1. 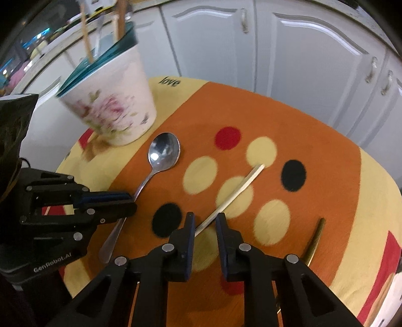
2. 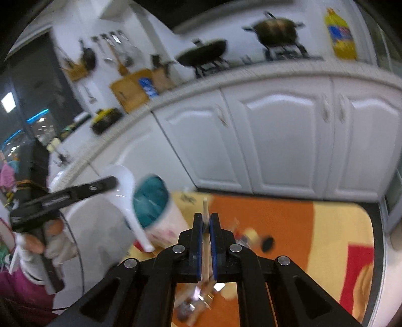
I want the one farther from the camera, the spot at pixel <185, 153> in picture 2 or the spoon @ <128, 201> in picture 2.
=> spot at pixel <185, 153> in picture 2
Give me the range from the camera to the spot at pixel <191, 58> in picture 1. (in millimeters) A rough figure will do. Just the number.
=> 602
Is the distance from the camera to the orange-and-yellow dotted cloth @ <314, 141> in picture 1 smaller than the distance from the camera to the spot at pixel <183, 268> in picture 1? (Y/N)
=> N
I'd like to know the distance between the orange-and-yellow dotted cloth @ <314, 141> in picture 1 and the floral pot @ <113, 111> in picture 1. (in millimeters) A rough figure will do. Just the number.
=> 233
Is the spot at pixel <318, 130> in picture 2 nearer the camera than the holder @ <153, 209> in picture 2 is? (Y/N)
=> N
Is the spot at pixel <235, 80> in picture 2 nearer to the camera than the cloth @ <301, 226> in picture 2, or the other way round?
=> cloth @ <301, 226> in picture 2
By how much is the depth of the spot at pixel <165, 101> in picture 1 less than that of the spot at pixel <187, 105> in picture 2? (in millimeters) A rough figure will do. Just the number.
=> 466
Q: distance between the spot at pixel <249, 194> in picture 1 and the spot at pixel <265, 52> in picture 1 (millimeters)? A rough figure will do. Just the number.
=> 562
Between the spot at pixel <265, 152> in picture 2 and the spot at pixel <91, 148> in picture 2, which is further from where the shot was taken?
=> spot at pixel <265, 152> in picture 2
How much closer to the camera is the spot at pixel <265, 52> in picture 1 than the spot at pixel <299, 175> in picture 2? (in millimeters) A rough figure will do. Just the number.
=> 286
